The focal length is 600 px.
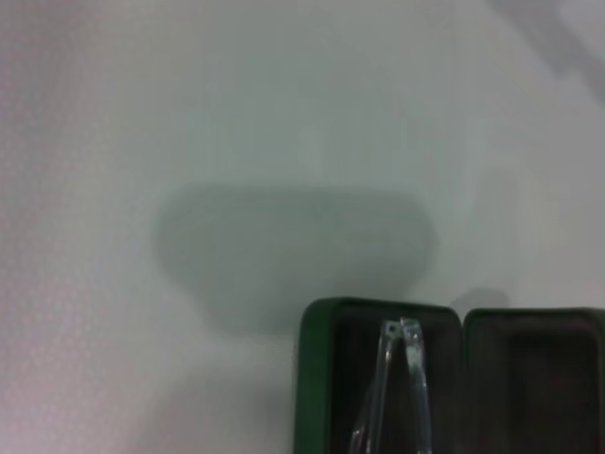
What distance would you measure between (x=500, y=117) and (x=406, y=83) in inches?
2.04

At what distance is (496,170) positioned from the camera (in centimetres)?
25.9

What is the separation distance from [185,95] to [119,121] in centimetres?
2.3

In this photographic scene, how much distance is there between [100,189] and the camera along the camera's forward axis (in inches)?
7.02

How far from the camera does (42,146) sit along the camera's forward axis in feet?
0.56

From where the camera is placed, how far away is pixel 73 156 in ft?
0.58

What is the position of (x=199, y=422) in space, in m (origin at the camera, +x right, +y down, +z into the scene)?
(-0.032, 0.060, 0.185)

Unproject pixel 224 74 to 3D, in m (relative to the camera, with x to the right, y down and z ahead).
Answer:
(-0.026, -0.051, 0.201)

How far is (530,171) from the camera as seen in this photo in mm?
269

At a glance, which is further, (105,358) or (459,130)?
(459,130)

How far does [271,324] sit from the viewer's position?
20.0cm

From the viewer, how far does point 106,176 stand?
0.18 meters

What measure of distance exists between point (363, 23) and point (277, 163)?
69 mm

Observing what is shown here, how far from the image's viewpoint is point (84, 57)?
0.18 meters

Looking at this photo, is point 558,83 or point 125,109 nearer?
point 125,109

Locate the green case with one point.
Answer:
(317, 387)

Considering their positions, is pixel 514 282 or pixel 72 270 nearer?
pixel 72 270

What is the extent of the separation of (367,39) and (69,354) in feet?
0.51
